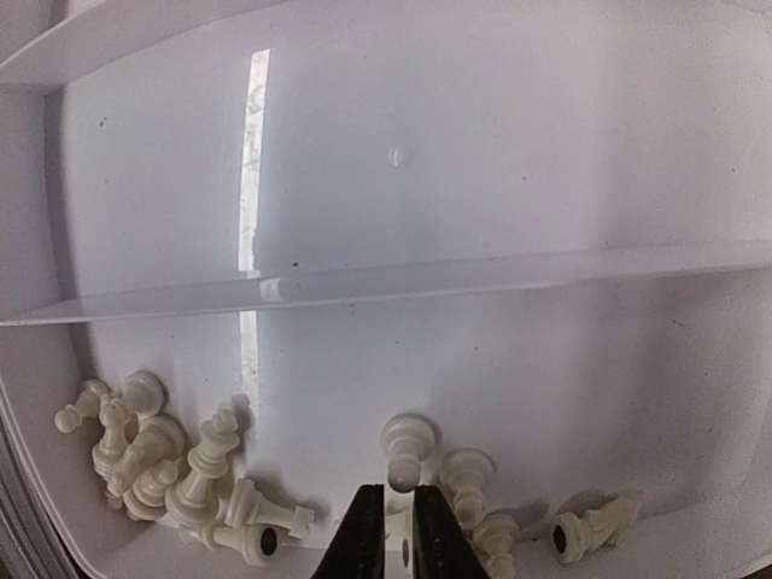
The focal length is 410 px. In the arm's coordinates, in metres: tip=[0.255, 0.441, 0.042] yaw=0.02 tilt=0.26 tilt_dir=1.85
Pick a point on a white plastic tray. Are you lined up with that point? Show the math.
White plastic tray: pixel (548, 284)
Where the gripper would land: (400, 497)
Gap right in the picture ≈ 0.037 m
Gap up in the picture ≈ 0.053 m
Picture right, in the arm's axes = (cos(yaw), sin(yaw)) = (cos(0.02), sin(0.02)) = (1.000, 0.020)
Picture up, in the arm's axes = (-sin(yaw), cos(yaw)) = (-0.020, 1.000)
Move = gap right * picture right + gap up * picture up = 0.037 * (1.000, 0.020) + 0.053 * (-0.020, 1.000) = (0.036, 0.054) m
Goal = tip + move = (0.255, 0.441) + (0.036, 0.054) = (0.291, 0.495) m
Length of the move = sqrt(0.036^2 + 0.054^2) = 0.065 m
Lined up (within 0.02 m)? 0.065 >= 0.02, so no
